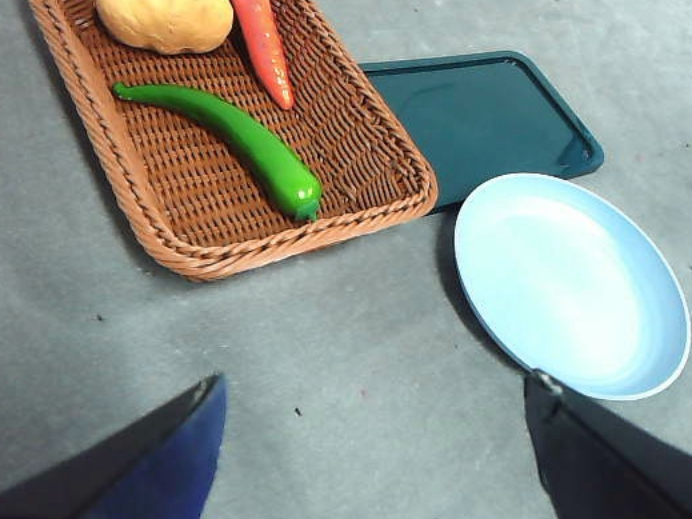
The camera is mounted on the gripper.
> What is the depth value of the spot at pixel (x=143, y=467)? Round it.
4 in
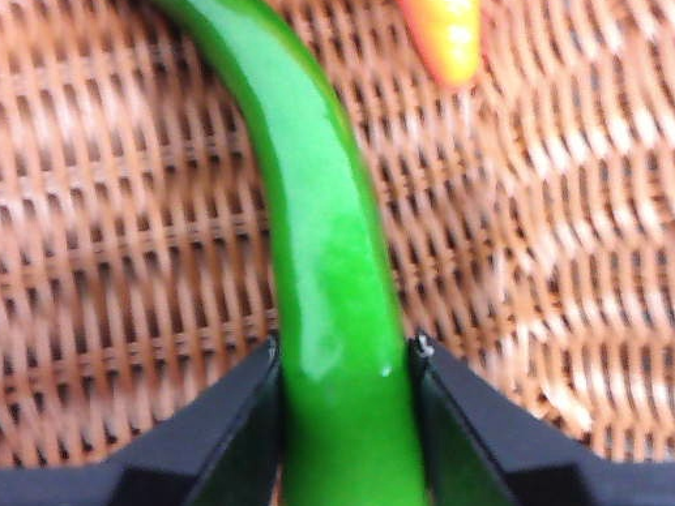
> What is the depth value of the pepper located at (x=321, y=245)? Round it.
4 in
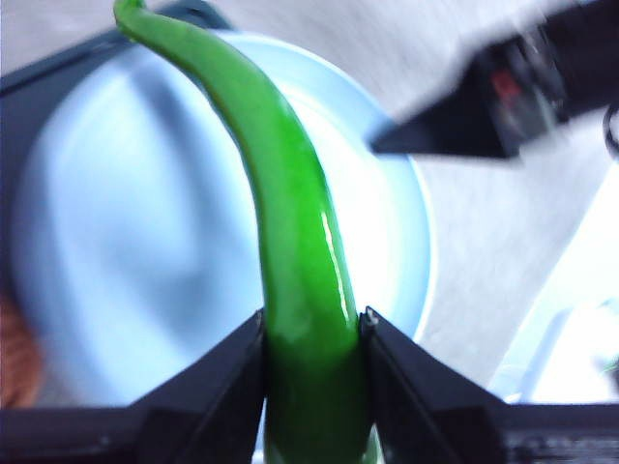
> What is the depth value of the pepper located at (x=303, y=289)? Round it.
4 in
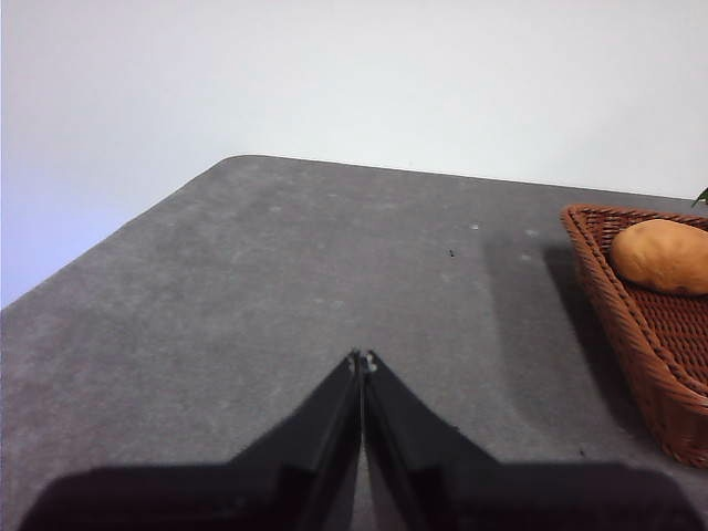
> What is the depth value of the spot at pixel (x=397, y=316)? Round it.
16 in
